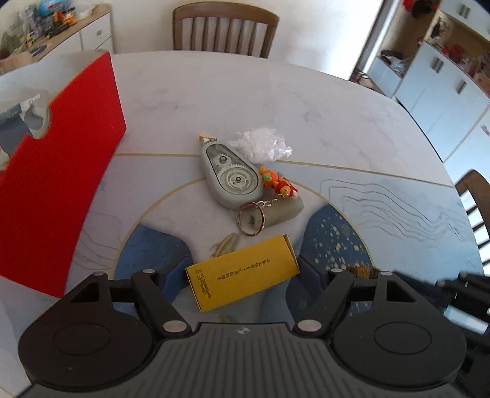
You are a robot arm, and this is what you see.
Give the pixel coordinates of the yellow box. (241, 272)
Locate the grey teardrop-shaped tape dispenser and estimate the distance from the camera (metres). (231, 176), 0.215 m
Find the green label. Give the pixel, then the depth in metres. no green label in this image
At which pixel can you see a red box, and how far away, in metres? (61, 171), 0.137 m
